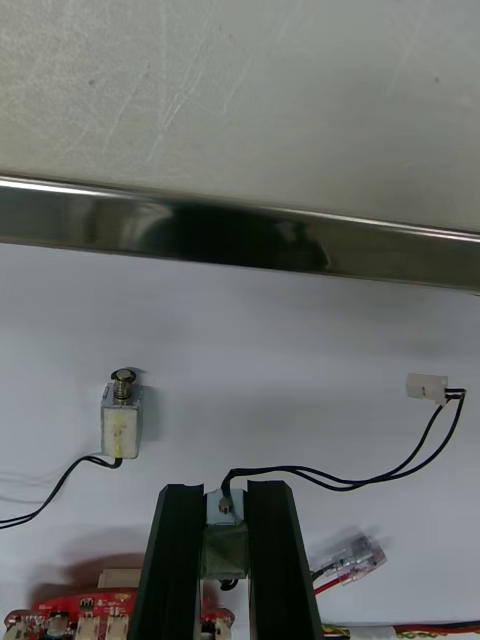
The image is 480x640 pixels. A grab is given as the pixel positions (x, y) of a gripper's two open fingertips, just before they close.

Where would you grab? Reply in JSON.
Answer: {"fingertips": [[67, 407], [180, 408]]}

